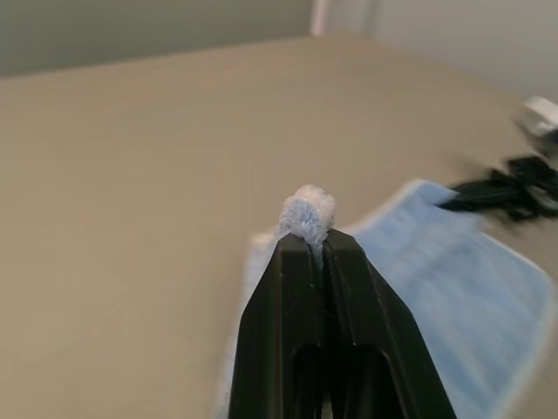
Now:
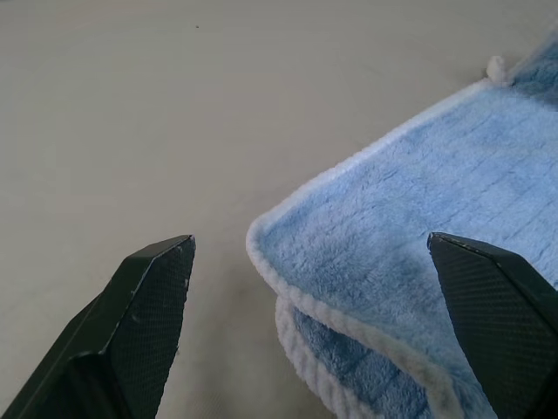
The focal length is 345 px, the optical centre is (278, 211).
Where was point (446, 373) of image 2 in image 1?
out of view
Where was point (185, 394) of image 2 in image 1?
out of view
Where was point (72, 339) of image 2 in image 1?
on the gripper
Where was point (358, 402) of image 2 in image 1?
out of view
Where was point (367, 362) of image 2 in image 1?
out of view
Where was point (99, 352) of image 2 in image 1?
on the gripper
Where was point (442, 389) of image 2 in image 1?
out of view
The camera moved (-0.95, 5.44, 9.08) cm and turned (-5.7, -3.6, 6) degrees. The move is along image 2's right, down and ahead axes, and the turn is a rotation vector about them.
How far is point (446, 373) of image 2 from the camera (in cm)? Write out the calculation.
Match in image 1: out of view, so can't triangulate
Depth ~ 8.9 cm
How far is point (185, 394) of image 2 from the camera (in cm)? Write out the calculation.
Match in image 1: out of view, so can't triangulate
Depth ~ 10.8 cm
